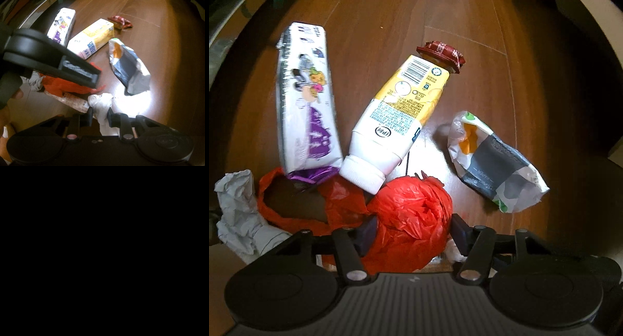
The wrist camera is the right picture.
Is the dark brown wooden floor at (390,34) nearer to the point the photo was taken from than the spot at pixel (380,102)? no
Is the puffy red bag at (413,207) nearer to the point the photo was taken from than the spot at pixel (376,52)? yes
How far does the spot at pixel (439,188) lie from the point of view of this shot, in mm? About 151mm.
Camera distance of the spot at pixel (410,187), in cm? Roughly 14.3cm.
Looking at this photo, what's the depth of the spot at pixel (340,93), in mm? 164mm, roughly.
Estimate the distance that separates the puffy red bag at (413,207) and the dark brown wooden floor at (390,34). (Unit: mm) 190mm or so.
